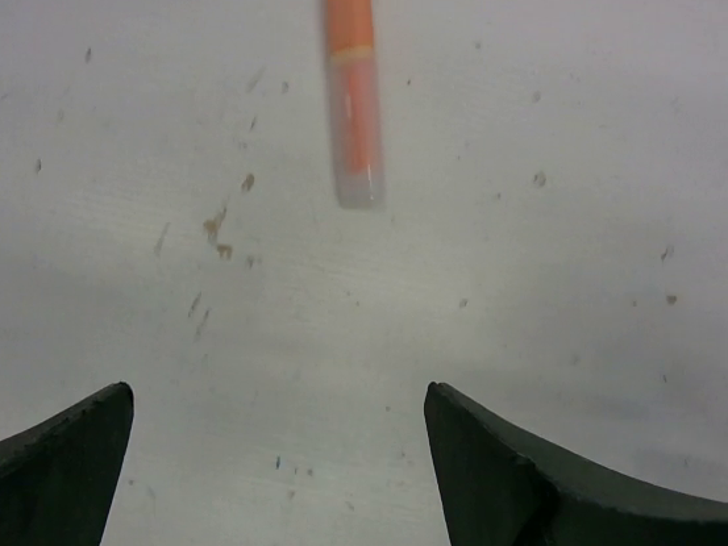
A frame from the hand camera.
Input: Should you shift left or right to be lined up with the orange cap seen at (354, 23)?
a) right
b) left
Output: a
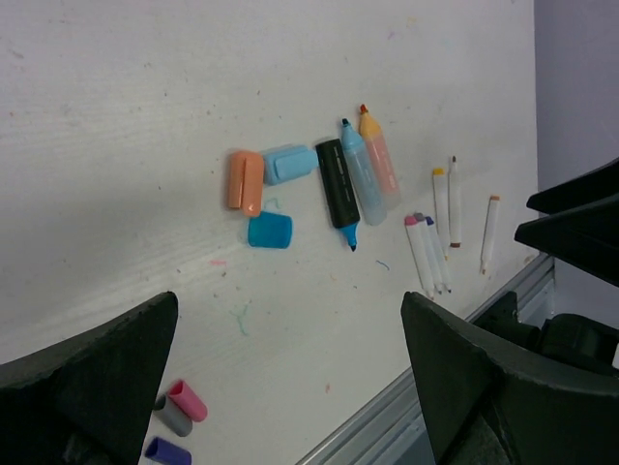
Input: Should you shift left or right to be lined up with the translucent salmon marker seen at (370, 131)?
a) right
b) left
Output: a
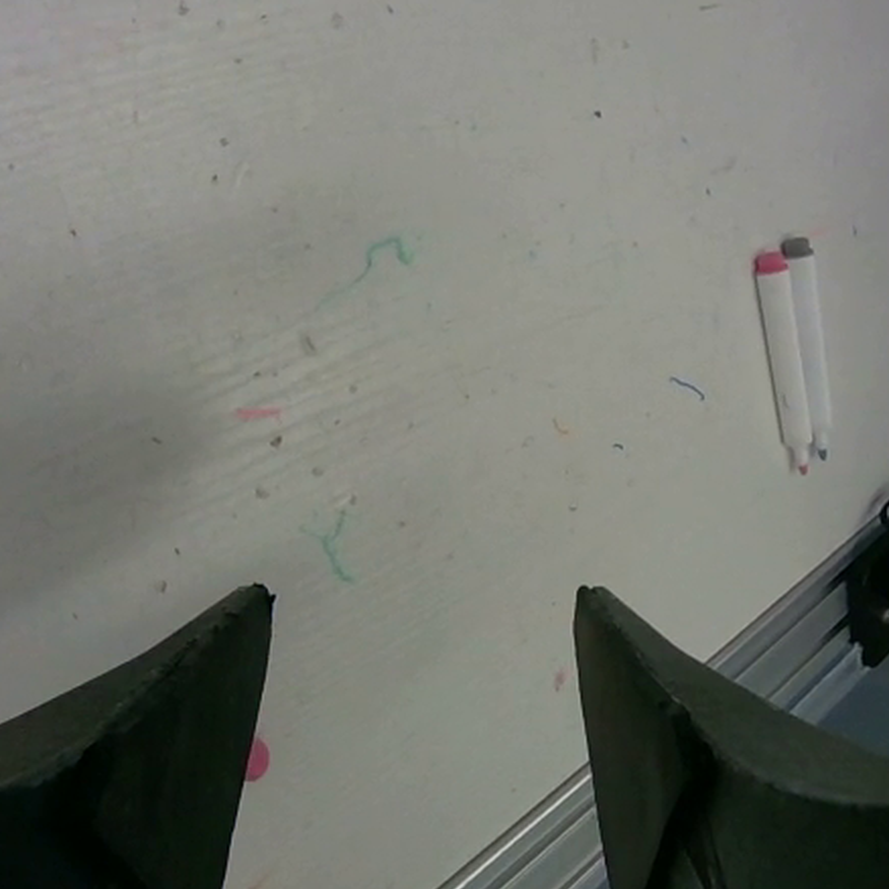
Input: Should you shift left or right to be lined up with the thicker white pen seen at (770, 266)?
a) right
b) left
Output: a
